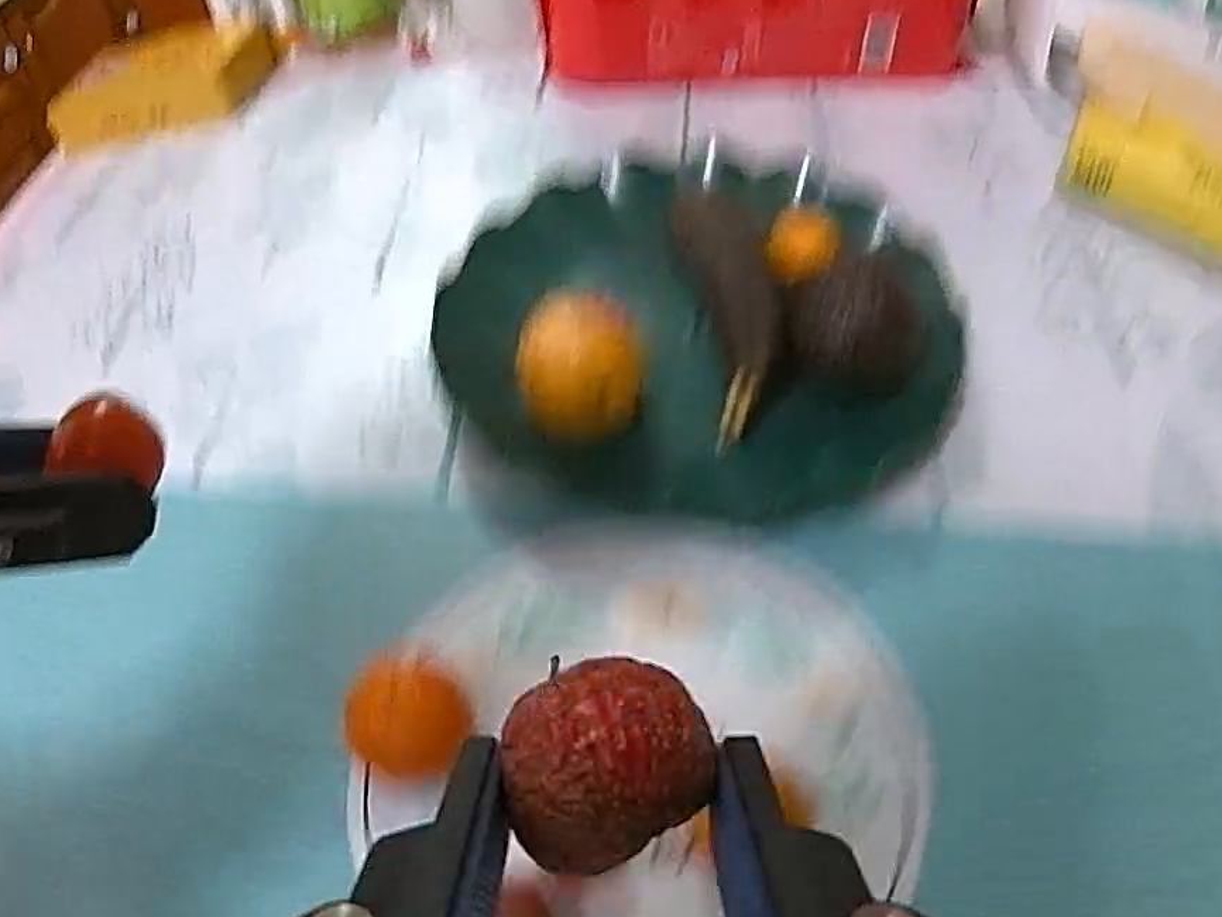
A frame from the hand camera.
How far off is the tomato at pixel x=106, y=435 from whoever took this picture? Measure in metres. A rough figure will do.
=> The depth is 0.15m.
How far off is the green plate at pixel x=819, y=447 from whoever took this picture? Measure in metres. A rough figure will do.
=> The depth is 0.35m.
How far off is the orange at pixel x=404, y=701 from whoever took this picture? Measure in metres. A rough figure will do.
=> The depth is 0.27m.
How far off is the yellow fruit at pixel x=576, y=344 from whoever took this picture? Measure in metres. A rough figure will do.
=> The depth is 0.33m.
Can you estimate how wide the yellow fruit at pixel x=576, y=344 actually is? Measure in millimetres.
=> Roughly 51mm.
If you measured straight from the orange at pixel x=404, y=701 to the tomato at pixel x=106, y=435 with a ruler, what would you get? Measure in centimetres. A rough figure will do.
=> About 15cm apart.
